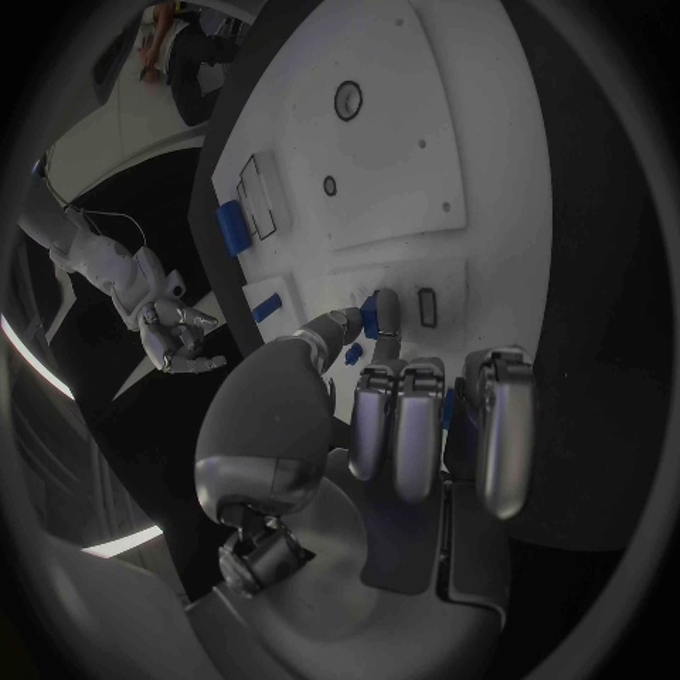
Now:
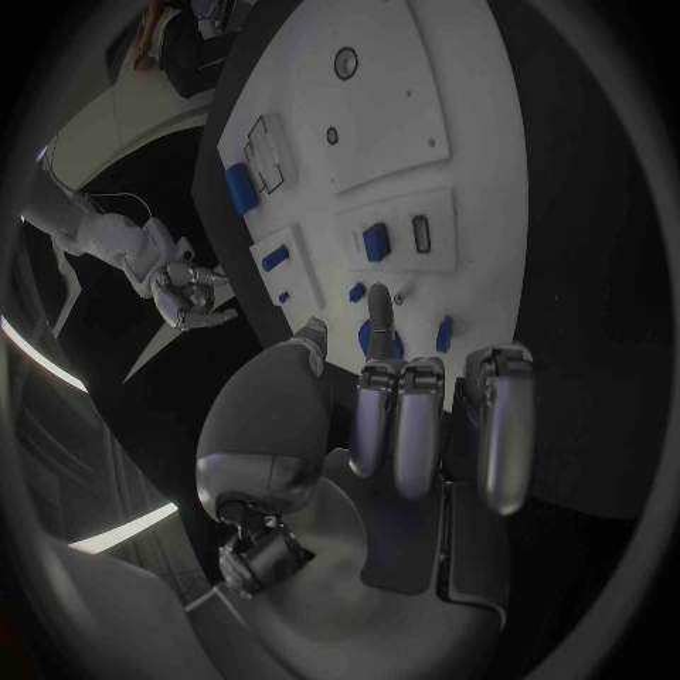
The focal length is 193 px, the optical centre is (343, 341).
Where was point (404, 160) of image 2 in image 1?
[412, 224]
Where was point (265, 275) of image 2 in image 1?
[257, 322]
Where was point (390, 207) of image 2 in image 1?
[393, 274]
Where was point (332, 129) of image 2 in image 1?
[330, 178]
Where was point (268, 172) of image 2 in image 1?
[260, 216]
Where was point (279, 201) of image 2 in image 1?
[273, 248]
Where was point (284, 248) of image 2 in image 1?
[276, 297]
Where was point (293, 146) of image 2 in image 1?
[288, 191]
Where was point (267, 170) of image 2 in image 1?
[259, 214]
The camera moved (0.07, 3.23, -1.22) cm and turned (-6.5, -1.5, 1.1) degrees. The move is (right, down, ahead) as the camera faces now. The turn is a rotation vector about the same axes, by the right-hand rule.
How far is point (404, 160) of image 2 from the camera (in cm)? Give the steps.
Same point in image 1: (412, 224)
Lens distortion: too large to triangulate
Depth ≈ 10.9 cm
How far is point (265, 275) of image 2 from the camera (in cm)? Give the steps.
Same point in image 1: (257, 322)
Lens distortion: too large to triangulate
Depth ≈ 32.9 cm
